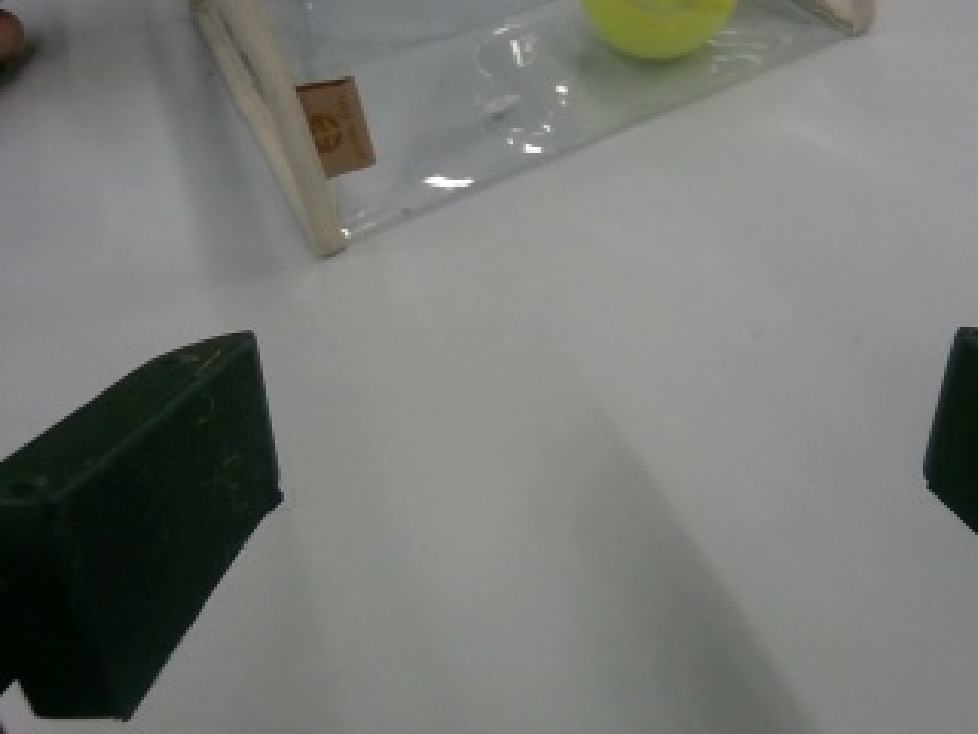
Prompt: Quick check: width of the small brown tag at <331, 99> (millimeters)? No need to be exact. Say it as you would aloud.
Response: sixteen millimetres

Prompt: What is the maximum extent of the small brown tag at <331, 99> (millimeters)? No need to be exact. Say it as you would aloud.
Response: twenty-eight millimetres

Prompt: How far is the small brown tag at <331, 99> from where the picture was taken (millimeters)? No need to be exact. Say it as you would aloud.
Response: one hundred ninety-eight millimetres

